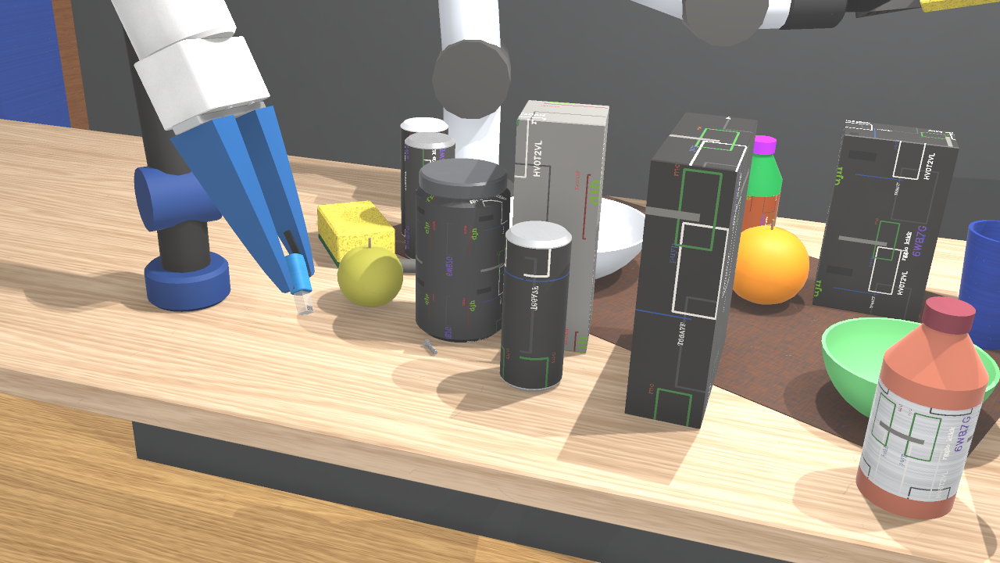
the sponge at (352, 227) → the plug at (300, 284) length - 13.8 inches
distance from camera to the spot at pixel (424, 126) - 40.2 inches
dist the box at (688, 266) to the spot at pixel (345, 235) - 16.7 inches
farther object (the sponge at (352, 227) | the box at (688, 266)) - the sponge
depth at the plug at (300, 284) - 25.7 inches
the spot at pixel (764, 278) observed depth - 35.7 inches
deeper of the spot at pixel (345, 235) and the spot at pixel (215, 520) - the spot at pixel (215, 520)
